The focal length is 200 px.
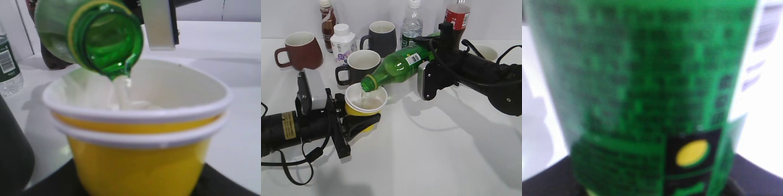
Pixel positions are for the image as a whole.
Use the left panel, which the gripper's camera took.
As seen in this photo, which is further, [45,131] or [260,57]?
[260,57]

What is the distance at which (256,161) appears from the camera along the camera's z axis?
176 millimetres

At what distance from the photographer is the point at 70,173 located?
7.5 cm

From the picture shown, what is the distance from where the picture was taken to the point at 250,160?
0.580 feet

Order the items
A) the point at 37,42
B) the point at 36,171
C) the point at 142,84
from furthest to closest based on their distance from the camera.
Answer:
1. the point at 37,42
2. the point at 36,171
3. the point at 142,84

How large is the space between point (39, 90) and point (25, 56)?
197 mm

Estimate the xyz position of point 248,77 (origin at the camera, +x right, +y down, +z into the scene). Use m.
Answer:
(0.179, -0.020, 0.306)

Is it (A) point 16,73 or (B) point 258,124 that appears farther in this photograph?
(A) point 16,73

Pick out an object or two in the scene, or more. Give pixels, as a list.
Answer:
- cup (138,158)

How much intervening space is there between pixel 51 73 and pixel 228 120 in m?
0.307

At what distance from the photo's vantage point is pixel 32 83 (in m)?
0.351

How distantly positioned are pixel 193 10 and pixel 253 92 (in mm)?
515

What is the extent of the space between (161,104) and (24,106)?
23.6cm

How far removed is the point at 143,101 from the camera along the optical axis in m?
0.124

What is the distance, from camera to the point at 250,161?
0.176 meters

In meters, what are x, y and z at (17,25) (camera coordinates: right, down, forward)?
(-0.250, -0.144, 0.448)

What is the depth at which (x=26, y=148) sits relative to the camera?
0.173 m

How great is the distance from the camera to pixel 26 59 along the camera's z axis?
463 millimetres
